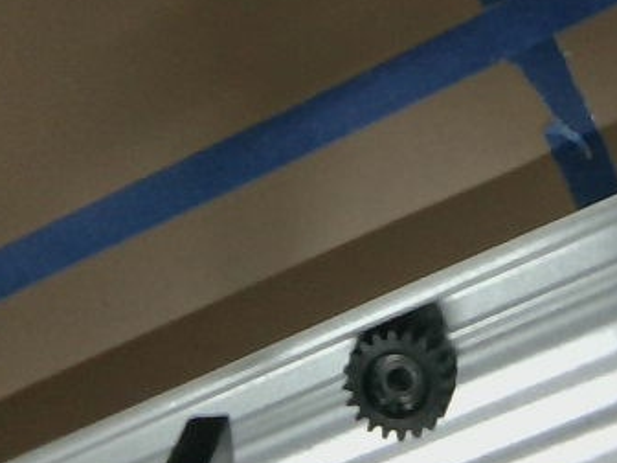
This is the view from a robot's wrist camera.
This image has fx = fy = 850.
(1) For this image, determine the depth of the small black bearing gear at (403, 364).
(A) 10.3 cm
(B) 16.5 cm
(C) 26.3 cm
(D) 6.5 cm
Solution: B
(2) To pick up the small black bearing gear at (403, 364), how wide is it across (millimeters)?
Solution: 23 mm
